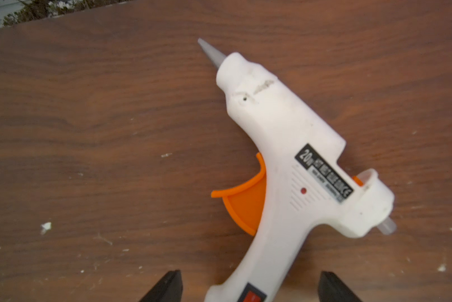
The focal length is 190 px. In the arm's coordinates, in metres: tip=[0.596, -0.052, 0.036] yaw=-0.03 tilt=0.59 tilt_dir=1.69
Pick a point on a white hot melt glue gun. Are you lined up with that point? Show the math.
White hot melt glue gun: at (282, 149)
Where the gripper would land: (246, 274)
Gap right in the picture ≈ 0.018 m
Gap up in the picture ≈ 0.058 m
Picture right, in the arm's axes = (cos(yaw), sin(yaw)) = (cos(-0.03), sin(-0.03)) = (1.000, -0.030)
Picture up, in the arm's axes = (-sin(yaw), cos(yaw)) = (0.030, 1.000)
Move = gap right × picture right + gap up × picture up = 0.018 × (1.000, -0.030) + 0.058 × (0.030, 1.000) = (0.020, 0.057) m
Goal = tip + move = (0.596, -0.052) + (0.020, 0.057) = (0.616, 0.005) m
Length of the move = √(0.020² + 0.057²) = 0.060 m
Lined up (within 0.02 m)? 0.060 ≥ 0.02, so no
